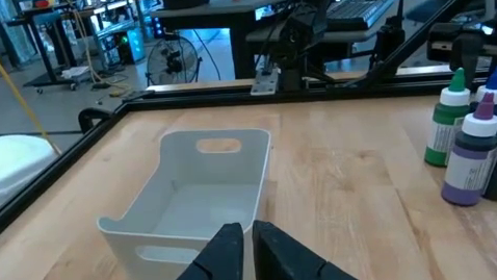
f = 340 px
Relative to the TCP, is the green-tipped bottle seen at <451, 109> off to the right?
yes
